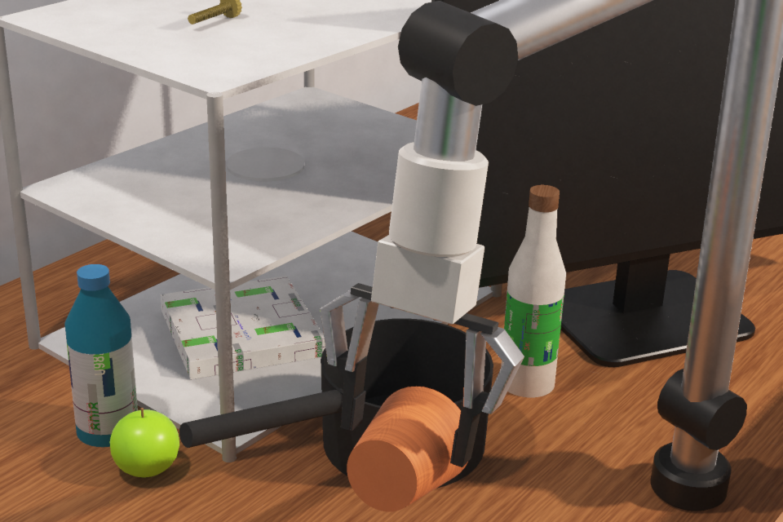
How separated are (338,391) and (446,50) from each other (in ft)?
1.514

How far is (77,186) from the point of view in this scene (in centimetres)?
134.4

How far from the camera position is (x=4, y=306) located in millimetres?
1499

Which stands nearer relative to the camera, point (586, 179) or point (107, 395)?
point (107, 395)

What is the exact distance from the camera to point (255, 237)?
124.7 centimetres

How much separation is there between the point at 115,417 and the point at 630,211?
611 millimetres

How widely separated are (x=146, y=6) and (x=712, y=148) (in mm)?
646

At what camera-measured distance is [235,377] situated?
136.3cm

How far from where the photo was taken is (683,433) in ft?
3.851

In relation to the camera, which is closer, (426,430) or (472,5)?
(426,430)

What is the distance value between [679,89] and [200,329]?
0.593 metres

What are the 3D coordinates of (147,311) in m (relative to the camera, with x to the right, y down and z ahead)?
(-0.289, 0.059, 1.484)

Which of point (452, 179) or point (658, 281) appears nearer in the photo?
point (452, 179)

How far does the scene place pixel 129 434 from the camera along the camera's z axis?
118.4 centimetres

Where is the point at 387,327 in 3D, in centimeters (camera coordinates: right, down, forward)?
(-0.4, 6.9, 130.9)

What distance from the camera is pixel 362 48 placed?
3.947 ft

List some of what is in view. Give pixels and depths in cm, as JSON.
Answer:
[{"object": "bolt", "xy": [223, 8], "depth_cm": 124.8}]

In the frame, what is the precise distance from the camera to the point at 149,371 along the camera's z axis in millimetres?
1368
